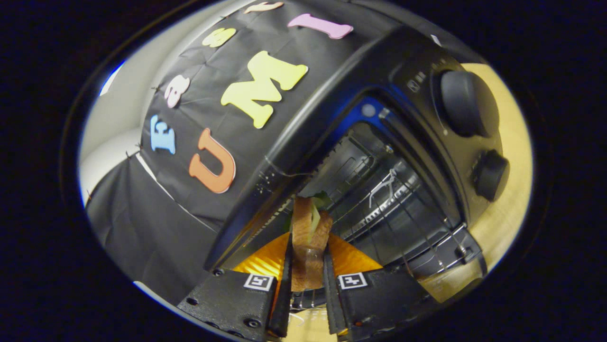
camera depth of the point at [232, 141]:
59.7 centimetres
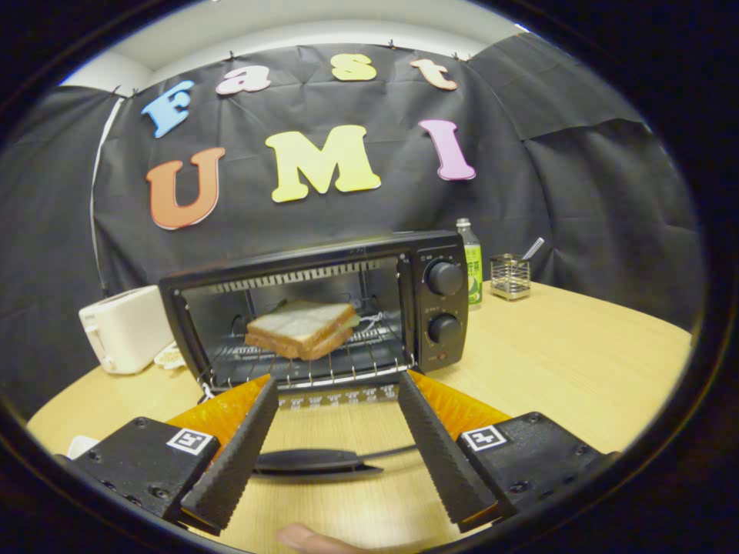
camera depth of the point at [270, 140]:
68.2 centimetres
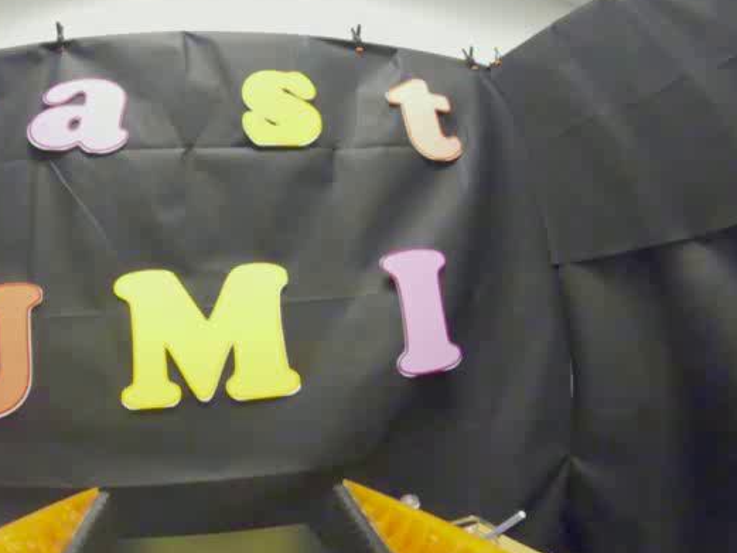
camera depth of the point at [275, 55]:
110.0 centimetres
